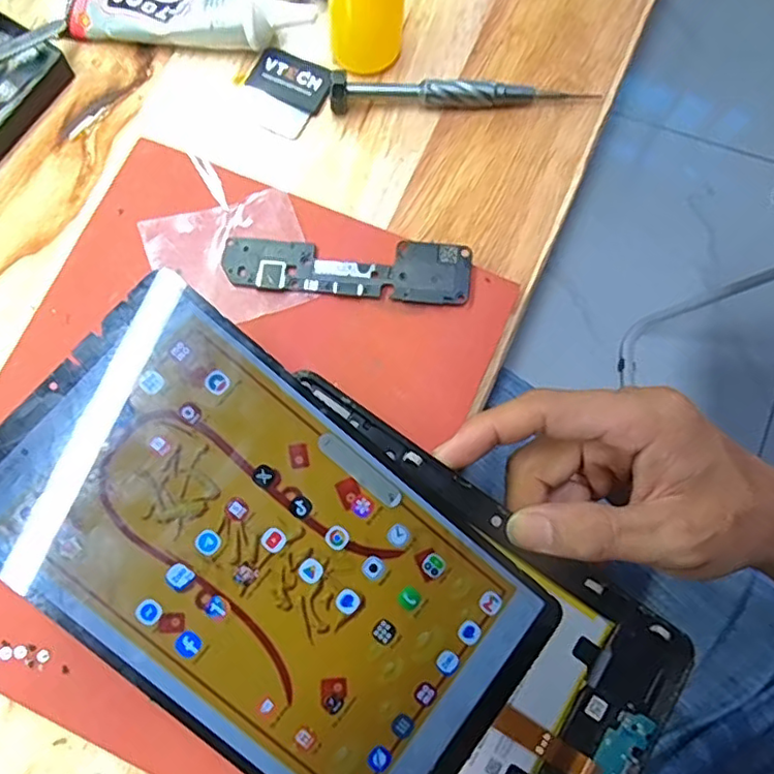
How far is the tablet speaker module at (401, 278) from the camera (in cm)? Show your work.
Edge pixels: (221, 257), (472, 278)
True size across the line of sight ≈ 11.2 cm
Size in the image = √((472 - 221)² + (278 - 257)²) = 252 px
Focal length ≈ 610 px
Depth = focal length · true size / size in the image = 610 · 11.2 / 252 = 27.1 cm
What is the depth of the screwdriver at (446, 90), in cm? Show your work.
Edge pixels: (328, 96), (596, 96)
True size across the line of sight ≈ 12.8 cm
Size in the image = 596 - 328 = 268 px
Depth = focal length · true size / size in the image = 610 · 12.8 / 268 = 29.1 cm
